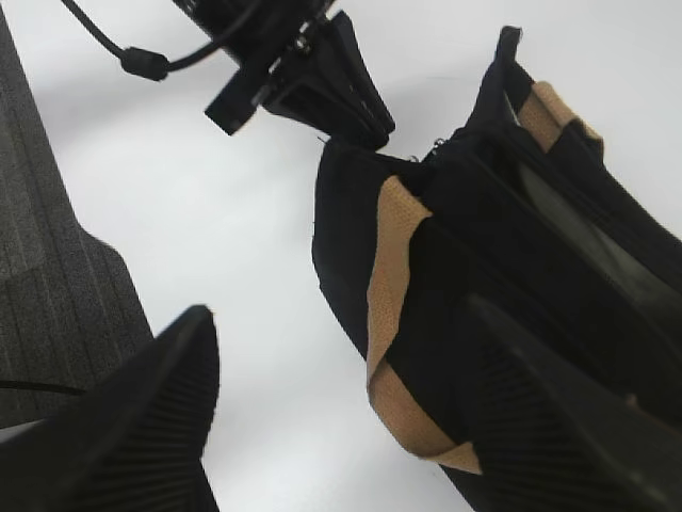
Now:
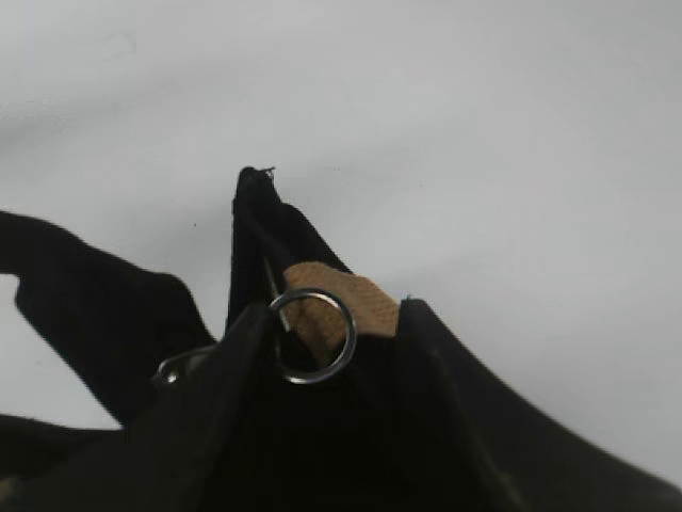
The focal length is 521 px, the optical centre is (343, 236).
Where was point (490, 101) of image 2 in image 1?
[575, 16]
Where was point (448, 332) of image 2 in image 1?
on the gripper
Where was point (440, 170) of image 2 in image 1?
[536, 75]
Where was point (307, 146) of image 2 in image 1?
[422, 65]
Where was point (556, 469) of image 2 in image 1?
on the gripper
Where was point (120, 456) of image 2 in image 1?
on the gripper
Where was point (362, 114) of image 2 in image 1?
[466, 35]
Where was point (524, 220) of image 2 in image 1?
[609, 110]
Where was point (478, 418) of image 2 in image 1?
on the gripper
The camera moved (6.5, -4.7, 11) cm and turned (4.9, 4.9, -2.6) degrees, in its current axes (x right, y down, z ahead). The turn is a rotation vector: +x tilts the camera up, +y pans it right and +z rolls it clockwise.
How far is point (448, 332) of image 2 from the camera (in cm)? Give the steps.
Match in image 1: it moves with the camera, so can't triangulate
Depth ≈ 10.2 cm
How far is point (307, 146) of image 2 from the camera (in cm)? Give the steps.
Match in image 1: (422, 65)
Lens distortion: small
Corrected for the turn = (422, 65) rotated by (-4.9, -4.9, 2.6) degrees = (382, 117)
Disparity in x = 382 - 307 = 75 px
Pixels from centre = 382 - 343 = 39 px
Depth = (focal length × move right - pixels from centre × move ahead) / disparity = (521 × 6.5 - 39 × 11) / 75 = (3386.5 - 429) / 75 = 2957.5 / 75 = 39.4 cm
